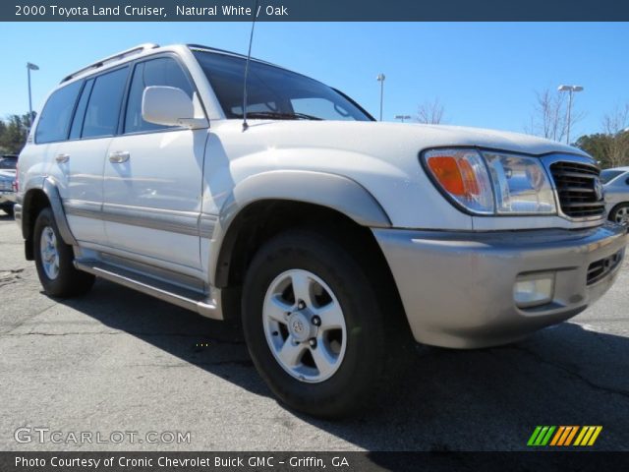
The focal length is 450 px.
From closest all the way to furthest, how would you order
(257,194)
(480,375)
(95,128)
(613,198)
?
1. (257,194)
2. (480,375)
3. (95,128)
4. (613,198)

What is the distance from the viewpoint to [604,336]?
127 inches

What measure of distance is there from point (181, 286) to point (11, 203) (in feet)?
39.2

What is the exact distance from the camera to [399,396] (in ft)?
7.59

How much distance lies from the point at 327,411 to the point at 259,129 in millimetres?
1387

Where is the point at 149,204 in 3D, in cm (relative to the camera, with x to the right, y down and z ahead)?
(-102, -20, 280)

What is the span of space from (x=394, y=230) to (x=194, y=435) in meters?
1.26

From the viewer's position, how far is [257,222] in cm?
233

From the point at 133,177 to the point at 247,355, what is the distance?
54.3 inches

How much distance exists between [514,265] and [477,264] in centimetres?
14

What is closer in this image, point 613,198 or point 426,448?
point 426,448

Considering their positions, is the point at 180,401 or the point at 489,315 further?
the point at 180,401

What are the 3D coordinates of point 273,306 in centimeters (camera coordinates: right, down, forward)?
(-20, 34, 218)

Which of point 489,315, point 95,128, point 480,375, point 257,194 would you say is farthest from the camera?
point 95,128

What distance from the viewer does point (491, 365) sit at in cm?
271

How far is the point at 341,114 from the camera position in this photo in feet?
11.2

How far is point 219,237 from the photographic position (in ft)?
7.59

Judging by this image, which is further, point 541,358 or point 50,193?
point 50,193

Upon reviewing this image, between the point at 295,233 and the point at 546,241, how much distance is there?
3.45 feet

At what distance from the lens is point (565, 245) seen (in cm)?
178

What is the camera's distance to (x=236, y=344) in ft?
10.2

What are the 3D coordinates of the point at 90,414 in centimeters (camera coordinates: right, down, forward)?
(-108, 86, 217)

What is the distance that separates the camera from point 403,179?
173 centimetres
